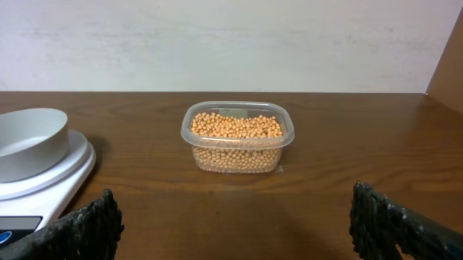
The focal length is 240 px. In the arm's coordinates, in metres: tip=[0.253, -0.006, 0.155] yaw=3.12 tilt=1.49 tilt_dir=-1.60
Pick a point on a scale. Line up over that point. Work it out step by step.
Scale: at (36, 197)
Where the gripper would land: below the picture
Offset right in the picture ≈ -0.233 m
Offset up in the picture ≈ 0.138 m
Picture right, in the arm's axes = (cos(yaw), sin(yaw)) = (cos(3.12), sin(3.12)) = (-1.000, 0.022)
Picture up, in the arm's axes = (-sin(yaw), cos(yaw)) = (-0.022, -1.000)
Move = offset right × picture right + offset up × picture up = -0.233 × (-1.000, 0.022) + 0.138 × (-0.022, -1.000) = (0.230, -0.143) m
Goal = tip + move = (0.253, -0.006) + (0.230, -0.143) = (0.483, -0.149) m
Distance to move = √(0.230² + (-0.143)²) = 0.271 m
Lined up before the move (within 0.02 m)? 0.271 ≥ 0.02, so no
